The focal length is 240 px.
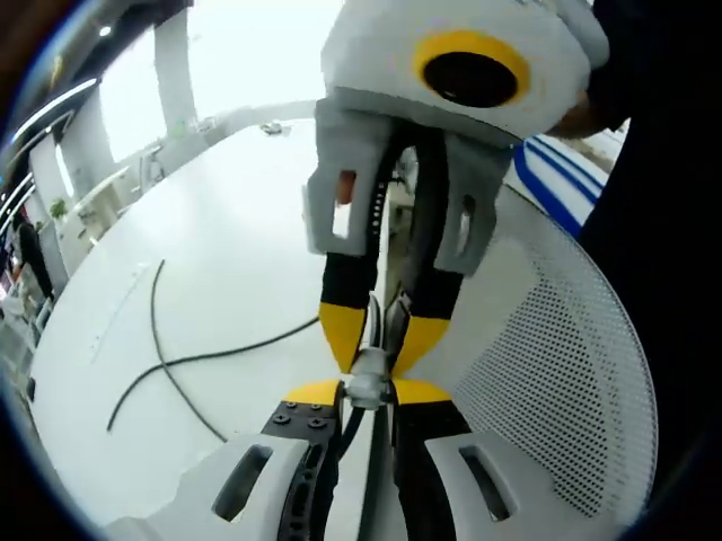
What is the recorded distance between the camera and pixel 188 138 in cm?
101.0

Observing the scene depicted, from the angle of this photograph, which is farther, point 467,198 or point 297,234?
point 297,234

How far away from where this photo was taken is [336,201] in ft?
0.286

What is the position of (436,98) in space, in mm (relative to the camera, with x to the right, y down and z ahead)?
(19, -48, 50)

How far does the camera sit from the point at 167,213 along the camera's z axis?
571 mm

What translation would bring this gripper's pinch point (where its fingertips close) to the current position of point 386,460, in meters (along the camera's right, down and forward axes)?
(0.020, 0.148, 0.087)

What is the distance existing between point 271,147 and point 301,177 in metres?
0.514

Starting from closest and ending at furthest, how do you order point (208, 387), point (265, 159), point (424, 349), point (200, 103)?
point (424, 349) < point (208, 387) < point (265, 159) < point (200, 103)

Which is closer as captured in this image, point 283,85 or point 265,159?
point 265,159

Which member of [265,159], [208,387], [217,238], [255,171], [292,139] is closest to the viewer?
[208,387]

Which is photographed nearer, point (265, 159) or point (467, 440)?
point (467, 440)

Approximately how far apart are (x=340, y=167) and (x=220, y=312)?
34.7 centimetres

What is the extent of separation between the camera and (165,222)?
1.746ft

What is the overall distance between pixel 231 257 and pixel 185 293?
0.120 meters

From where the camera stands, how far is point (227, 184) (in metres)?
0.680

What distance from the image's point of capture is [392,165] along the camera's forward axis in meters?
0.086

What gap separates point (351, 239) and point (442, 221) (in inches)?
1.49

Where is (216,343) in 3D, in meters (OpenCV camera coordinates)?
(-0.220, 0.102, 0.290)

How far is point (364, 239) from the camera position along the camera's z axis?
91 mm

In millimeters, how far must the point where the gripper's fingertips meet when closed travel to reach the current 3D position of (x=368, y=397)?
9

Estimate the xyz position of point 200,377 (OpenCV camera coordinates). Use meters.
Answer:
(-0.230, 0.144, 0.249)

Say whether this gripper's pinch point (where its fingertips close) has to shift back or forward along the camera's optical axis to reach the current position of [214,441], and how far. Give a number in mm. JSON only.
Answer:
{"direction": "forward", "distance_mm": 76}

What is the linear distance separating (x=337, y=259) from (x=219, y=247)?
18.28 inches

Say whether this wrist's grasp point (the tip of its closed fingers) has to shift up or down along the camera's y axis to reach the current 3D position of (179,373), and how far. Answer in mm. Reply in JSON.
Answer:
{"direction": "down", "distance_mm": 88}

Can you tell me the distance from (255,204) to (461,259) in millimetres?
601

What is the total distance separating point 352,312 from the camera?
10.0cm

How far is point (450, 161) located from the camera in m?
0.082
